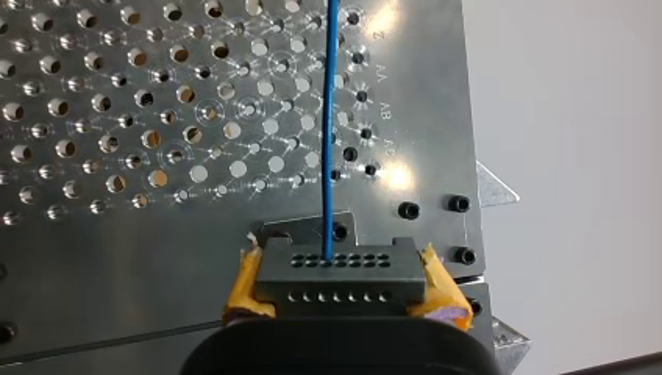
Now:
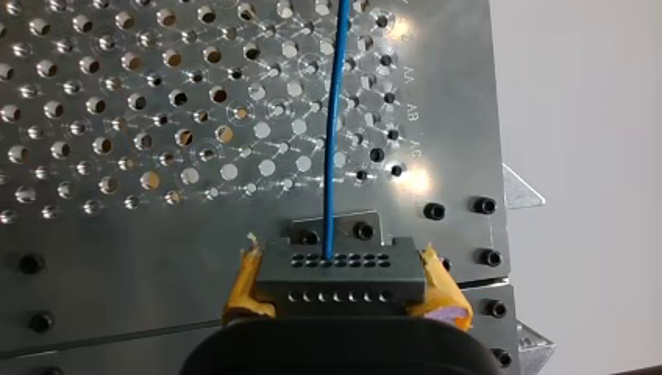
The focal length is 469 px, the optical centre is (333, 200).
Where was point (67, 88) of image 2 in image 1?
[28, 89]
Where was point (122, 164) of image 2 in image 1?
[87, 168]
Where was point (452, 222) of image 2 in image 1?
[426, 221]
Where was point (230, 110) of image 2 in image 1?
[198, 110]
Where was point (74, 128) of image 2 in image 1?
[35, 131]
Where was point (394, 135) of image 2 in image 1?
[367, 133]
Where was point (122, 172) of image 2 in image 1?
[87, 176]
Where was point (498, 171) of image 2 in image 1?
[472, 168]
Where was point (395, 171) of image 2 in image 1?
[369, 170]
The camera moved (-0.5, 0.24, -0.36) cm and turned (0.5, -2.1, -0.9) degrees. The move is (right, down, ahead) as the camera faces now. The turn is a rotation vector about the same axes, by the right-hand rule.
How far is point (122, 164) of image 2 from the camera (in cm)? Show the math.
In image 1: (87, 168)
Lens distortion: small
With the camera's turn undone = (87, 168) rotated by (-0.5, 2.1, 0.9) degrees = (109, 169)
Disparity in x = 109 - 122 = -13 px
Pixels from centre = 109 - 333 = -224 px
Depth = (focal length * move right - pixels from centre * move ahead) / disparity = (469 * (-0.5) - (-224) * (-0.36)) / (-13) = (-234.5 - 80.64) / (-13) = -315.14 / (-13) = 24.2 cm
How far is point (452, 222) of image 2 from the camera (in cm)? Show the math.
In image 1: (426, 221)
Lens distortion: small
With the camera's turn undone = (426, 221) rotated by (-0.5, 2.1, 0.9) degrees = (444, 227)
Disparity in x = 444 - 452 = -8 px, too small to triangulate
Depth ~ 26.6 cm
